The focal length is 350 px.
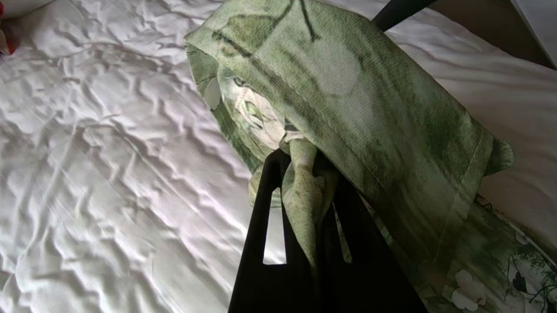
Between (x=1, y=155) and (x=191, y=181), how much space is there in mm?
323

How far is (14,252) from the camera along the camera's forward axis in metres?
0.47

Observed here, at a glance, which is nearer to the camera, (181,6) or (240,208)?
(240,208)

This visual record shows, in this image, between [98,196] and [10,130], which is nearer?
[98,196]

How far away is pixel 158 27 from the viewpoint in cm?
69.2

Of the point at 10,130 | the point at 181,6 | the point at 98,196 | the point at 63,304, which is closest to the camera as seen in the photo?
the point at 63,304

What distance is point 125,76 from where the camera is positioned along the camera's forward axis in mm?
620

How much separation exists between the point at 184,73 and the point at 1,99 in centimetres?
33.1

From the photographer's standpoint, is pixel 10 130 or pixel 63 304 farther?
pixel 10 130

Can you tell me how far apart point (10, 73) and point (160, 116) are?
1.076 ft

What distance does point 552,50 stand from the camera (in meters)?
0.99

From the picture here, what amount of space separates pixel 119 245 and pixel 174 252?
0.08m

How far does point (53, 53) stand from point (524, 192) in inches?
32.34

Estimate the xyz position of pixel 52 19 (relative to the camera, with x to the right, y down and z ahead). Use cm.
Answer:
(-47.0, -28.5, 73.0)

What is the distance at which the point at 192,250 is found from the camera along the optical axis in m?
0.46

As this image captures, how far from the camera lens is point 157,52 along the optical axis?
65.9 cm

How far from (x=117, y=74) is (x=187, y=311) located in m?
0.43

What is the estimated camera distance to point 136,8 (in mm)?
724

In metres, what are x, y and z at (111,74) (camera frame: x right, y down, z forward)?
(-0.298, -0.145, 0.625)

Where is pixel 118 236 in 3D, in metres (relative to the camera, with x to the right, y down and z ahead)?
(-0.220, 0.110, 0.471)

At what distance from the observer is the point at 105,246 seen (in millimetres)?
464

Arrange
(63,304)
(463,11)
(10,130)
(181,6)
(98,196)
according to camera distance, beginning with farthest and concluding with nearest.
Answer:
(463,11)
(181,6)
(10,130)
(98,196)
(63,304)

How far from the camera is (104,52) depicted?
0.66 m
